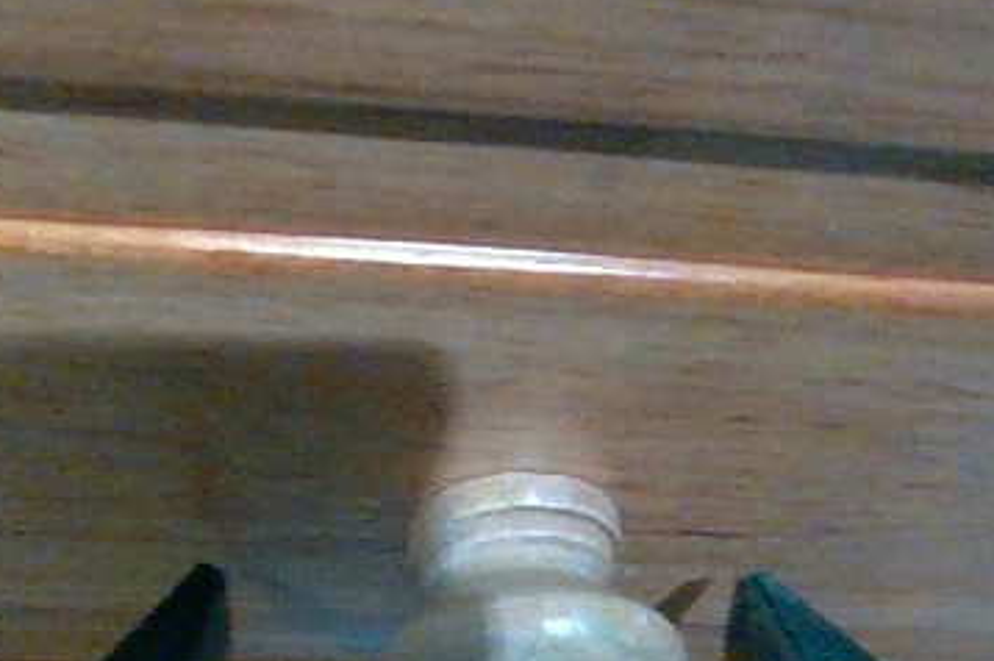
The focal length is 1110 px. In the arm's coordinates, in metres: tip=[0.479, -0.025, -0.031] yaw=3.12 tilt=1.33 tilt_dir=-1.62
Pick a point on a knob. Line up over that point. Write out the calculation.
Knob: pixel (526, 656)
Going straight down, the gripper lands at: (476, 613)
Gap right in the image ≈ 0.001 m
Gap up in the image ≈ -0.012 m
Image right, in the arm's axes = (cos(yaw), sin(yaw)) = (cos(3.12), sin(3.12)) = (-1.000, 0.022)
Image up, in the arm's axes = (-sin(yaw), cos(yaw)) = (-0.022, -1.000)
Move = gap right × image right + gap up × image up = 0.001 × (-1.000, 0.022) + (-0.012) × (-0.022, -1.000) = (-0.001, 0.012) m
Goal = tip + move = (0.479, -0.025) + (-0.001, 0.012) = (0.478, -0.013) m
Distance to move = √((-0.001)² + 0.012²) = 0.012 m
Lined up before moving (within 0.02 m)? 0.012 < 0.02, so yes
